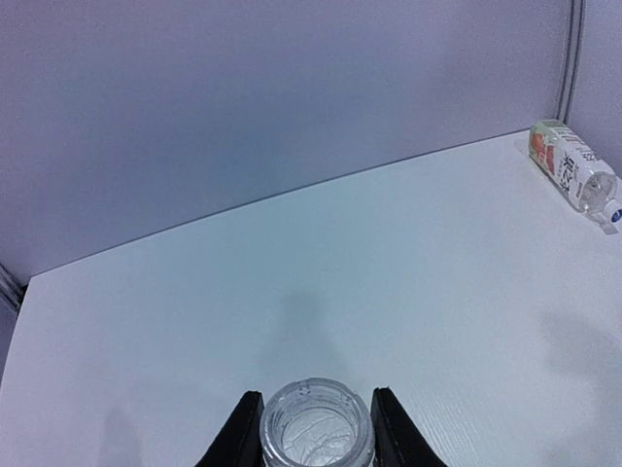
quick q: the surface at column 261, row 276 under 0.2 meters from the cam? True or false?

False.

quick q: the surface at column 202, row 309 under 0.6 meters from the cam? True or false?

True.

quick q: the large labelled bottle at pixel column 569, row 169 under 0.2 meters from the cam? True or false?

False.

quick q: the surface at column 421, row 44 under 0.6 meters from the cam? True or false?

True.

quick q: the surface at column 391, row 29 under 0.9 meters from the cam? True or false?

True.

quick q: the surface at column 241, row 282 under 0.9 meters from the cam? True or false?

True.

